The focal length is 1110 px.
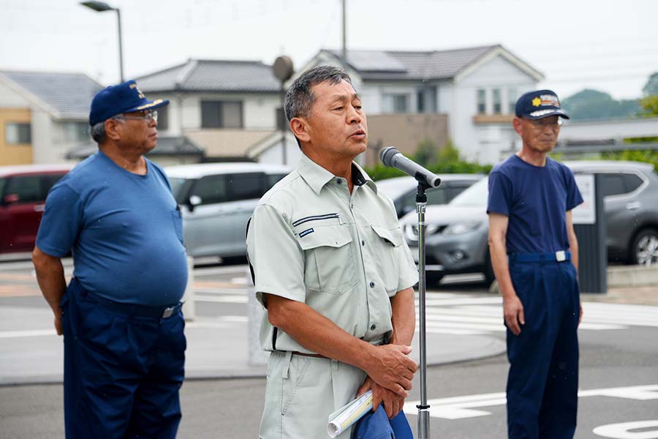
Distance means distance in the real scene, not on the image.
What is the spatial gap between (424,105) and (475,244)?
47.2m

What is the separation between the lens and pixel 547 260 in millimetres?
5641

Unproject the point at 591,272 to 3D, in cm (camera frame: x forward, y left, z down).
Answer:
(1491, -352, 71)

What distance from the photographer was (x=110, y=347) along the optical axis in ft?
15.8

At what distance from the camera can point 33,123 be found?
63594 millimetres

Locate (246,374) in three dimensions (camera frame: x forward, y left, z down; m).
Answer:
(9.08, 0.68, 1.27)

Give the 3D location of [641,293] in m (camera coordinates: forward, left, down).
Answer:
(15.38, -4.33, 1.02)

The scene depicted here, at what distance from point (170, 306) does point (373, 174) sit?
37.1 meters

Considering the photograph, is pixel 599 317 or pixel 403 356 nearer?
pixel 403 356

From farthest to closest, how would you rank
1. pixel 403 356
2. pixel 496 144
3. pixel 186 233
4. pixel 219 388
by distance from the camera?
pixel 496 144
pixel 186 233
pixel 219 388
pixel 403 356

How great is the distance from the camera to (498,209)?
226 inches

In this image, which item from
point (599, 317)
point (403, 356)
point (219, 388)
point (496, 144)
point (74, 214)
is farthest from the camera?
point (496, 144)

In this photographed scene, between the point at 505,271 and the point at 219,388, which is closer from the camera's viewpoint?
the point at 505,271

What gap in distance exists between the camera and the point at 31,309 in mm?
15305

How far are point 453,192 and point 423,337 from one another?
51.7ft

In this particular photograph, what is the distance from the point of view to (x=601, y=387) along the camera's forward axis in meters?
8.32

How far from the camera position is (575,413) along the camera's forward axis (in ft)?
18.5

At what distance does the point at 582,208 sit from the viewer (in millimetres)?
14555

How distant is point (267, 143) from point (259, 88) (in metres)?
6.42

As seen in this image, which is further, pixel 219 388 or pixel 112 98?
pixel 219 388

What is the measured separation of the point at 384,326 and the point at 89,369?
5.86 ft

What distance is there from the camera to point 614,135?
97.4 ft

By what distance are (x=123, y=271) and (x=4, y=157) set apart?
59.9 meters
